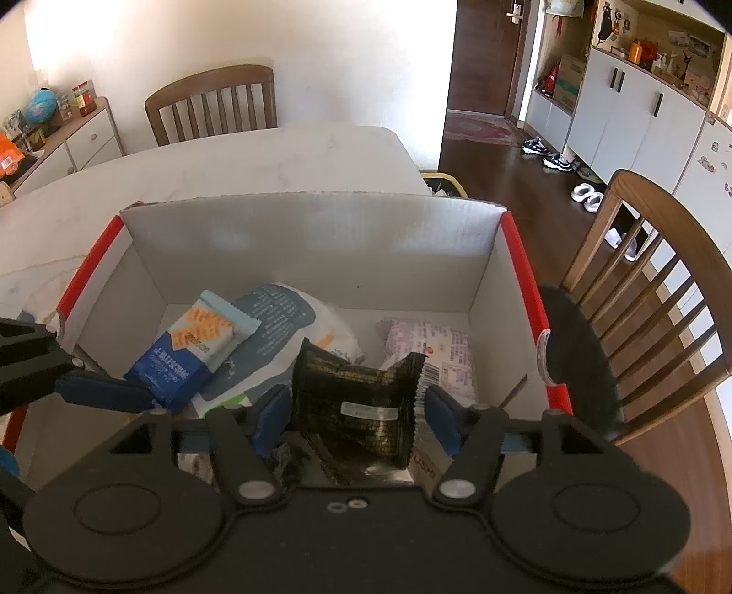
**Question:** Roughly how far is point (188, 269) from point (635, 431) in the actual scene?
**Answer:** 75.6 centimeters

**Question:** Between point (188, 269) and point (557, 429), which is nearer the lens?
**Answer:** Point (557, 429) is in front.

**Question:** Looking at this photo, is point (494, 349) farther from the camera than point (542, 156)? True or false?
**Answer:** False

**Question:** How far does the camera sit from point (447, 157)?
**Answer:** I'd estimate 196.4 centimeters.

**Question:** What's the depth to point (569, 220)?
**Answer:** It's 161.3 centimeters away.

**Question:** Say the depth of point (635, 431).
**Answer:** 46.7 centimeters or so.

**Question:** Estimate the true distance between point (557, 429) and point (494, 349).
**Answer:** I'd say 13.0 centimeters.

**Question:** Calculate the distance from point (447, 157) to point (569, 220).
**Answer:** ~85.8 centimeters

